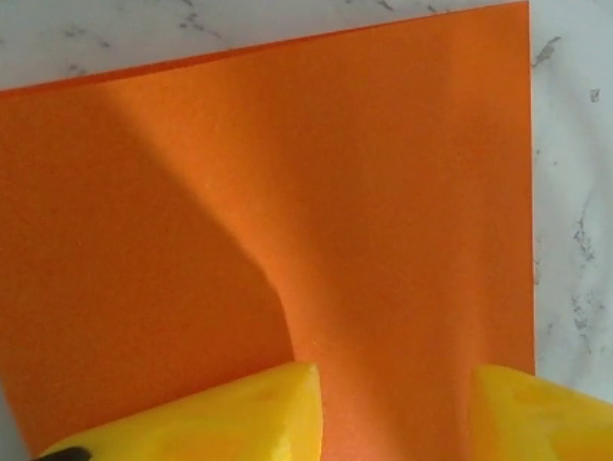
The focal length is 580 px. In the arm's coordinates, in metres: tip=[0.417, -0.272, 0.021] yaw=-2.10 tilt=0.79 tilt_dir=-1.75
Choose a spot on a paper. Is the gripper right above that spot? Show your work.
Paper: pixel (245, 188)
Going straight down, the gripper lands at: (369, 378)
Gap right in the image ≈ -0.021 m
Gap up in the image ≈ 0.036 m
Image right, in the arm's axes = (cos(yaw), sin(yaw)) = (cos(-2.10), sin(-2.10)) = (-0.505, -0.863)
Image up, in the arm's axes = (-sin(yaw), cos(yaw)) = (0.863, -0.505)
Move = gap right × image right + gap up × image up = -0.021 × (-0.505, -0.863) + 0.036 × (0.863, -0.505) = (0.042, 0.000) m
Target = tip + move = (0.417, -0.272) + (0.042, 0.000) = (0.459, -0.272) m
Length of the move = √(0.042² + 0.000²) = 0.042 m
Lined up (within 0.02 m)? 0.042 ≥ 0.02, so no
